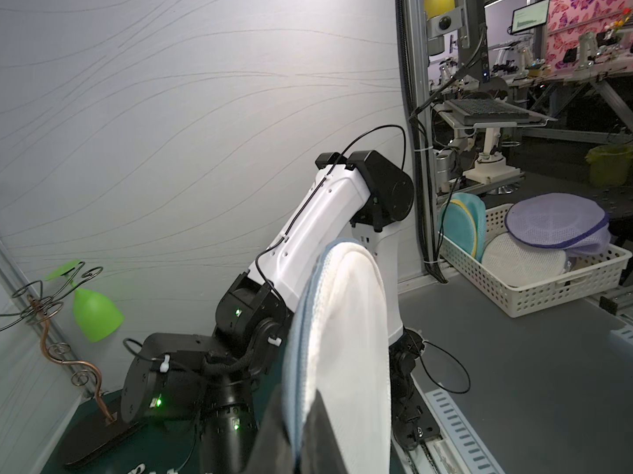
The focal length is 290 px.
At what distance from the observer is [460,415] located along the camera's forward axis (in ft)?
1.701

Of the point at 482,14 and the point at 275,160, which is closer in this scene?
the point at 482,14

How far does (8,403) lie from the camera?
588 millimetres

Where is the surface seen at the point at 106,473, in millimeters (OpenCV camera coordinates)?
(-418, 442, 557)

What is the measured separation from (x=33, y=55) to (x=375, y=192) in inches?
27.27

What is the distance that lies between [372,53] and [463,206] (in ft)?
1.365

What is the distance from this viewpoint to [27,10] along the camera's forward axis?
507mm

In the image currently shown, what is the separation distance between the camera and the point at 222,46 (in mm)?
590

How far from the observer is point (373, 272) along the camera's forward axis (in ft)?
0.536

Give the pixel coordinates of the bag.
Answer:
(346, 348)

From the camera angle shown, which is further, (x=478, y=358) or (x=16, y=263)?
(x=16, y=263)

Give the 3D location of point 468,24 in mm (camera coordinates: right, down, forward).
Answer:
(272, -359, 552)

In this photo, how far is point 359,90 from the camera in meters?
0.672

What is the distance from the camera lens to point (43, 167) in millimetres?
599

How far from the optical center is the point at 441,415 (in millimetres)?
526

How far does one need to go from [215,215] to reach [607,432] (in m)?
0.782

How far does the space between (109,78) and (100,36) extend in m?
0.068

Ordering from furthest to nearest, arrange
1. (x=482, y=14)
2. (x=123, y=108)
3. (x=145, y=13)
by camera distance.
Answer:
(x=123, y=108) > (x=145, y=13) > (x=482, y=14)
